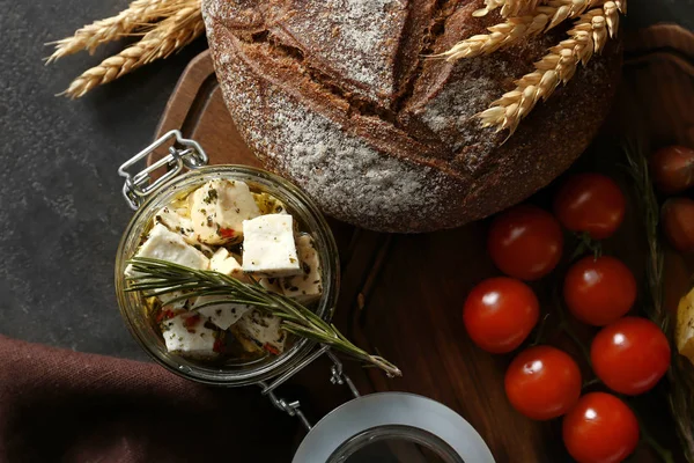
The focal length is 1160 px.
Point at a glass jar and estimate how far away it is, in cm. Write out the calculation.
Location: (139, 311)
Opposite edges: (162, 365), (289, 184)
Size in the image = sqrt((289 - 162)^2 + (365 - 184)^2) = 221 px
Actual size ≈ 8.3 cm
Depth = focal length * actual size / size in the image = 1160 * 8.3 / 221 = 43.6 cm
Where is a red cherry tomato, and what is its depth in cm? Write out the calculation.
Location: (630, 355)
Opposite edges: (592, 364), (669, 346)
Size in the image = sqrt((669 - 592)^2 + (364 - 346)^2) = 79 px
Actual size ≈ 3.2 cm
Depth = focal length * actual size / size in the image = 1160 * 3.2 / 79 = 47.0 cm
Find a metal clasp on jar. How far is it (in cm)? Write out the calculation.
Location: (287, 375)
Opposite edges: (272, 402), (341, 366)
Size in the image = sqrt((341 - 272)^2 + (402 - 366)^2) = 78 px
Actual size ≈ 3.1 cm
Depth = focal length * actual size / size in the image = 1160 * 3.1 / 78 = 46.1 cm
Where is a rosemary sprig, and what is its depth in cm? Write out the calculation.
Location: (244, 294)
Opposite edges: (128, 262), (401, 373)
Size in the image = sqrt((401 - 128)^2 + (373 - 262)^2) = 295 px
Actual size ≈ 10.5 cm
Depth = focal length * actual size / size in the image = 1160 * 10.5 / 295 = 41.3 cm
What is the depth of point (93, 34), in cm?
50.4
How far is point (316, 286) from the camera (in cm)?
42.9
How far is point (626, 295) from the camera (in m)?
0.48
